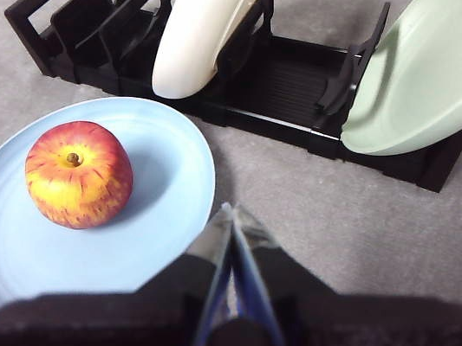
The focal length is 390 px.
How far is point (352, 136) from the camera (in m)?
0.287
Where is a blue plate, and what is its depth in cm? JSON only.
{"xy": [11, 255], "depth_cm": 28.7}
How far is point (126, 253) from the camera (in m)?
0.281
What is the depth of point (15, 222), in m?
0.305
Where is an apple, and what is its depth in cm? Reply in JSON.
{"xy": [79, 169], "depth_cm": 26.4}
